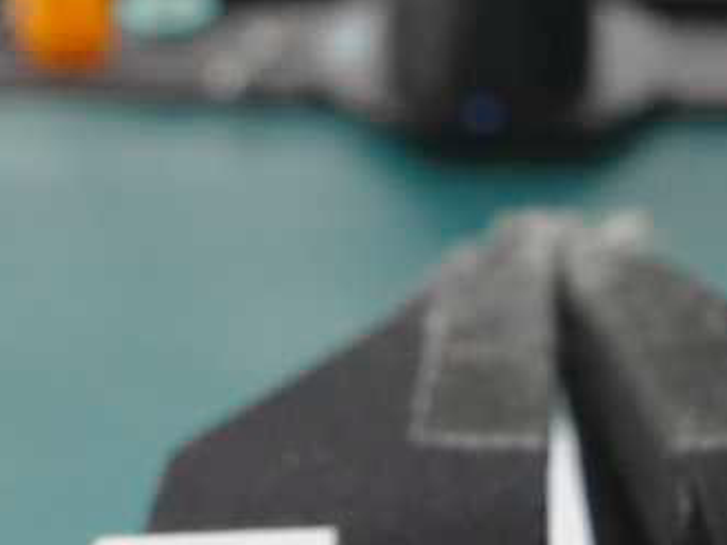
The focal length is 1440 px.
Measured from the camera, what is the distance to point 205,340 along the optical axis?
2.133 ft

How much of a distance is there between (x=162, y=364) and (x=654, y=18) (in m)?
0.461

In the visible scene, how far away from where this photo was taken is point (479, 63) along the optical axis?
29.92 inches

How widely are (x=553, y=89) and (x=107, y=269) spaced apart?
259 mm

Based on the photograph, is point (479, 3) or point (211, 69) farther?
point (211, 69)

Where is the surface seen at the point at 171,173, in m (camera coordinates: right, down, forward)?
(-0.102, -0.053, 0.779)

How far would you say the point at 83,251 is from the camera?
28.10 inches

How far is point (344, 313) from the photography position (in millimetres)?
669

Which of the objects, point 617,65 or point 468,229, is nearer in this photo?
point 468,229

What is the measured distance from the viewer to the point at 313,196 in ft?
2.490

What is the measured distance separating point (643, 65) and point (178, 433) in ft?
1.286

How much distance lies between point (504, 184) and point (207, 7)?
27.4cm

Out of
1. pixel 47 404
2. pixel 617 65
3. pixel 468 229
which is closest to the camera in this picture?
pixel 47 404

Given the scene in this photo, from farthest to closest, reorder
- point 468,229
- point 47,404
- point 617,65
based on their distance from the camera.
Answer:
point 617,65
point 468,229
point 47,404

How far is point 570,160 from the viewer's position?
2.602 ft

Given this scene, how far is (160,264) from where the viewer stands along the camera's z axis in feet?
2.310

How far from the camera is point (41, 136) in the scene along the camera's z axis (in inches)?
32.08

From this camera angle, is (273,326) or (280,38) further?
(280,38)

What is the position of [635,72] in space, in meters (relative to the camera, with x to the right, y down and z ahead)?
(0.160, -0.118, 0.837)

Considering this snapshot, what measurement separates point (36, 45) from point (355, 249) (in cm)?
27.7

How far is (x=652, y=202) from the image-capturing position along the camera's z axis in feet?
2.477

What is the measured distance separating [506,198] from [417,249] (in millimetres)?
71

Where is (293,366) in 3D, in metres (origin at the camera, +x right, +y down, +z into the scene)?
(-0.030, 0.041, 0.634)
